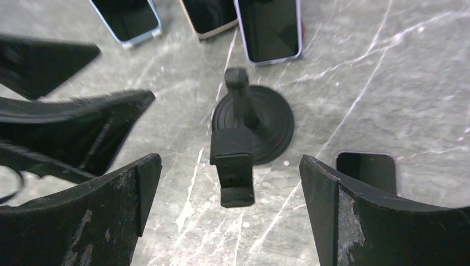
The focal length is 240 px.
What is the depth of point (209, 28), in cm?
34.6
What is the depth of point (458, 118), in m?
0.300
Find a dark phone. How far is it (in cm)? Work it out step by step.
Position in the image: (366, 170)
Opposite edges: (338, 155), (396, 177)
Span in the image = √((396 − 338)² + (177 − 155)²) = 62 px
True span ≈ 7.1 cm
Depth = focal length × true span / span in the image = 240 × 7.1 / 62 = 27.5 cm
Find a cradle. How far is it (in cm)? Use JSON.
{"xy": [233, 166], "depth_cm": 16.9}
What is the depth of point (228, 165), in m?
0.168
